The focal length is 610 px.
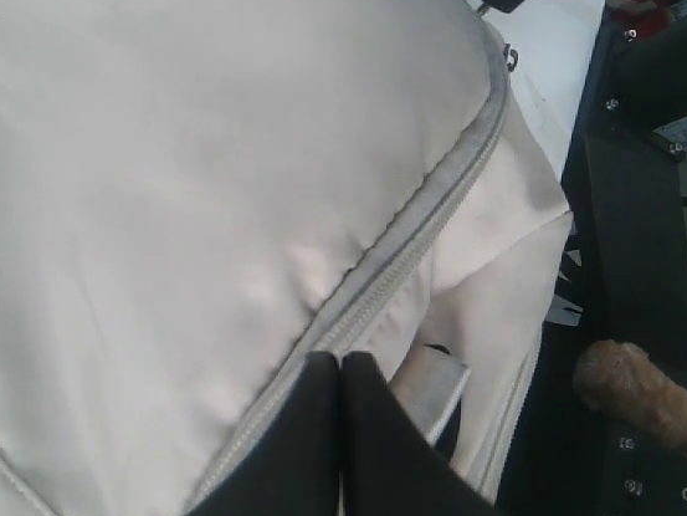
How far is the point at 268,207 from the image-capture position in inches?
10.27

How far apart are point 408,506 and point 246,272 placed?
19.3cm

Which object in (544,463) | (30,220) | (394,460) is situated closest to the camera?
(394,460)

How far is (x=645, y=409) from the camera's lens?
0.546 metres

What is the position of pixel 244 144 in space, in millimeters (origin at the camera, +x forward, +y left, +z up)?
(263, 43, 49)

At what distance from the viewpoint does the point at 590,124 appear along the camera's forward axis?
537 millimetres

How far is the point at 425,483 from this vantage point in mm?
75

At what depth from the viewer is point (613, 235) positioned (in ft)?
1.877

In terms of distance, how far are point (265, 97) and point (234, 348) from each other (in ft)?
0.360

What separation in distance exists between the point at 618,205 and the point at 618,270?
6.1 centimetres

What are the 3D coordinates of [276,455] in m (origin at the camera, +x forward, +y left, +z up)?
(0.081, 0.009, -0.026)

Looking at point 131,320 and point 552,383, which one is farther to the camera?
point 552,383

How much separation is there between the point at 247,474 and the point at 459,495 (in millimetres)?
26

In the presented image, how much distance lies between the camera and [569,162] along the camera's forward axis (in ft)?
1.828

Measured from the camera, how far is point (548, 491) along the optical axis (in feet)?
1.601

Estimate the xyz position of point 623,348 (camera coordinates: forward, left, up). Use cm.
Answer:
(55.6, -24.8, -8.0)

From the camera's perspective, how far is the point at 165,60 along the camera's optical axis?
26.2cm

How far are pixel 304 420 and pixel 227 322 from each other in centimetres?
16.7

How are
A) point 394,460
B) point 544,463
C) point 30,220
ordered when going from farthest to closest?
point 544,463, point 30,220, point 394,460

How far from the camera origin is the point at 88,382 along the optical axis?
24.2 cm

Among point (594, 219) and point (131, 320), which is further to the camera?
point (594, 219)

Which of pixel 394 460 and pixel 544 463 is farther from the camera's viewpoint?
pixel 544 463

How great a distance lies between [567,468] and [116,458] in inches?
14.18
